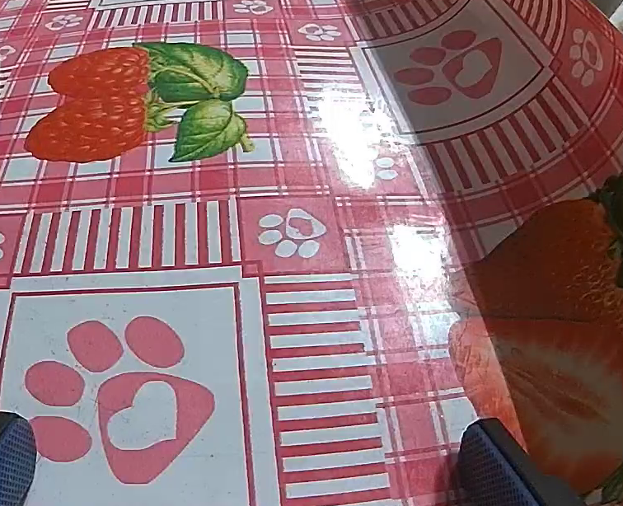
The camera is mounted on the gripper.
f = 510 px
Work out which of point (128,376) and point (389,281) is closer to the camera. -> point (128,376)
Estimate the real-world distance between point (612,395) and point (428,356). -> roughly 5.0 cm
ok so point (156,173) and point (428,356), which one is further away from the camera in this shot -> point (156,173)
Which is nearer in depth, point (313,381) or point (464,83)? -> point (313,381)
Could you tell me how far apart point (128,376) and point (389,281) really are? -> roughly 7.4 cm
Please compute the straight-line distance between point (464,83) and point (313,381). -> roughly 12.8 cm
